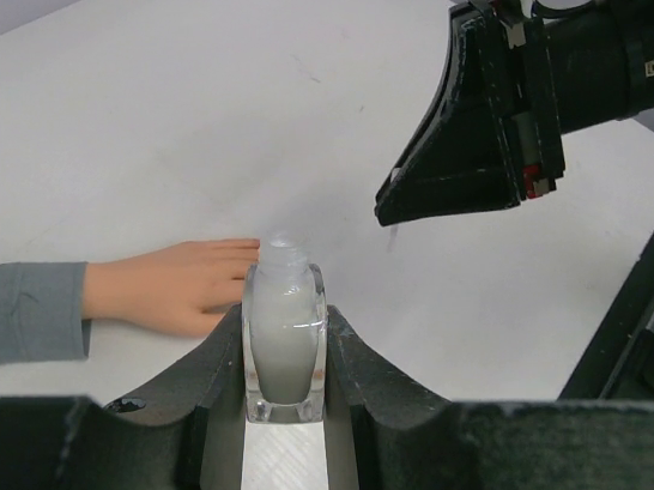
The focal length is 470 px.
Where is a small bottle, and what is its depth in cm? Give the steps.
Location: (284, 296)
Edges: (284, 235), (284, 422)
Apparent size = 422 − 235 = 187 px
Physical size ≈ 4.9 cm
Depth = focal length × physical size / apparent size = 470 × 4.9 / 187 = 12.3 cm
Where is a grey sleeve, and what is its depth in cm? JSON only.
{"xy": [7, 313], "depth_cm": 34.4}
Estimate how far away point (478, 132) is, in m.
0.240
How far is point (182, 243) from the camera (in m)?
0.418
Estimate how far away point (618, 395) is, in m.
0.433
